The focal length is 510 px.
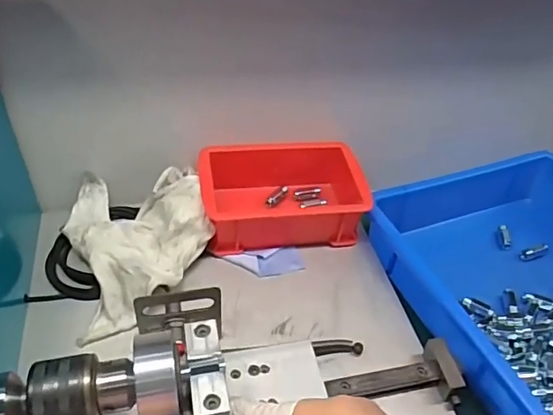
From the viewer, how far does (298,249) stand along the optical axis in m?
0.474

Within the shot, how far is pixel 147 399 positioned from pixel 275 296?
17.6 centimetres

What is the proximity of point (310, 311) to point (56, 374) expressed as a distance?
8.25 inches

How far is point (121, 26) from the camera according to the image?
1.477 feet

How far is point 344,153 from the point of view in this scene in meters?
0.500

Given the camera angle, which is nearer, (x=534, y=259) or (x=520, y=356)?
(x=520, y=356)

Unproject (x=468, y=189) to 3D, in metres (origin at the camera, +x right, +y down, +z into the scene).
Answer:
(0.205, -0.019, 0.539)

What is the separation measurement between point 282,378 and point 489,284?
249 millimetres

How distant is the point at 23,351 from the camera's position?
1.262 ft

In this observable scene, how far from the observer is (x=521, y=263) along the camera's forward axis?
0.513 metres

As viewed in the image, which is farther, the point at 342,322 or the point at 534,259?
the point at 534,259

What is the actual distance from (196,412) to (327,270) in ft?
0.687

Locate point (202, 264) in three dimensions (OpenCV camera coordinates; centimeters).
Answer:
(-6.6, 5.2, 46.1)

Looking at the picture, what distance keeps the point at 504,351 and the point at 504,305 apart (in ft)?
0.216

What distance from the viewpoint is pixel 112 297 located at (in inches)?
16.07

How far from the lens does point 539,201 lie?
0.567 m

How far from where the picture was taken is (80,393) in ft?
0.898

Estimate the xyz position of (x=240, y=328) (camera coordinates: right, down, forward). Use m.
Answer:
(-0.029, 0.098, 0.410)

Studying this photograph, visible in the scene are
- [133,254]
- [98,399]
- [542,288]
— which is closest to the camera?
[98,399]

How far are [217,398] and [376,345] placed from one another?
163 mm

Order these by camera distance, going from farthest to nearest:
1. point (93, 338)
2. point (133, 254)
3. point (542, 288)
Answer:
1. point (542, 288)
2. point (133, 254)
3. point (93, 338)

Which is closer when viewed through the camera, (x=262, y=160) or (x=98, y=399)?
(x=98, y=399)

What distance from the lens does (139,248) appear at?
43.9cm
